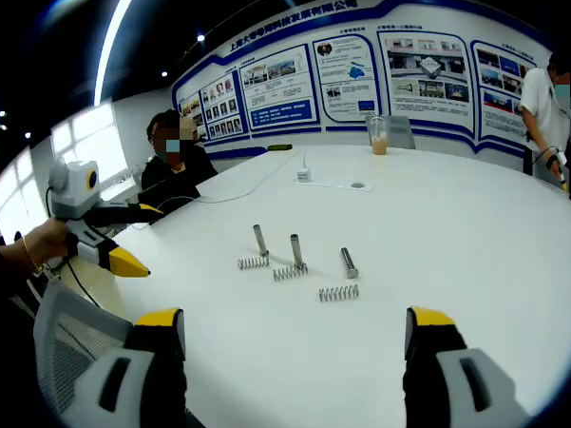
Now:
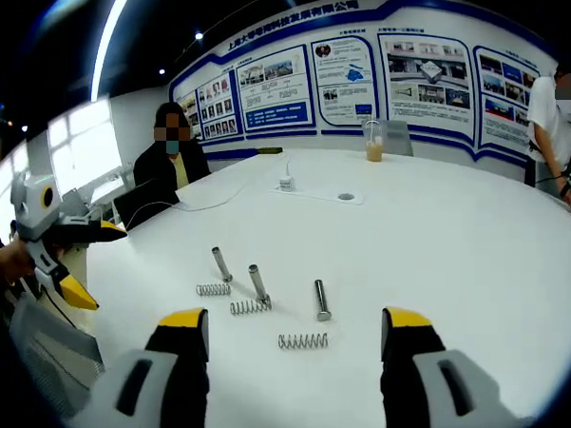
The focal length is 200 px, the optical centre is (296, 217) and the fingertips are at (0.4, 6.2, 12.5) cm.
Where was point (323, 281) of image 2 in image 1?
[347, 248]
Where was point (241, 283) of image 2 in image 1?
[277, 256]
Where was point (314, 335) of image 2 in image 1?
[347, 287]
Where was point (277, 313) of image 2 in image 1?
[313, 275]
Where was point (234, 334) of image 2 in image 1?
[277, 294]
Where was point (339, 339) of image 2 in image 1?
[366, 292]
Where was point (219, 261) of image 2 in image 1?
[259, 237]
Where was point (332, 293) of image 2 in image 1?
[356, 258]
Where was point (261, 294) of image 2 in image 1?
[299, 261]
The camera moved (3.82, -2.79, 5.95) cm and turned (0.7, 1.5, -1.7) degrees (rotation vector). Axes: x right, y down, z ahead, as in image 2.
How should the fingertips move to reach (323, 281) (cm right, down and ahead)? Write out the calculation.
In image 1: (347, 248)
Lens distortion: small
With the camera's turn undone = (347, 248) rotated by (-0.7, -1.5, 1.7) degrees = (341, 252)
Disparity in y = 252 - 281 = -29 px
Pixels from centre = 252 - 217 = 35 px
Depth = (focal length * move down - pixels from centre * move ahead) / disparity = (200 * (-2.79) - 35 * 5.95) / (-29) = (-558 - 208.25) / (-29) = -766.25 / (-29) = 26.4 cm
Right of the camera ≈ 3.7 cm
Down from the camera ≈ 8.9 cm
From the fingertips = (right, down, depth) - fingertips = (3.7, 8.9, 26.4) - (0.4, 6.2, 12.5) = (3.3, 2.7, 13.9) cm
Between the fingers? no
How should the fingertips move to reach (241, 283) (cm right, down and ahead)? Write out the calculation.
In image 1: (277, 256)
Lens distortion: too large to triangulate
Depth ≈ 27.4 cm
Right of the camera ≈ -8.0 cm
Down from the camera ≈ 9.8 cm
From the fingertips = (right, down, depth) - fingertips = (-8.0, 9.8, 27.4) - (0.4, 6.2, 12.5) = (-8.4, 3.6, 14.9) cm
Between the fingers? no
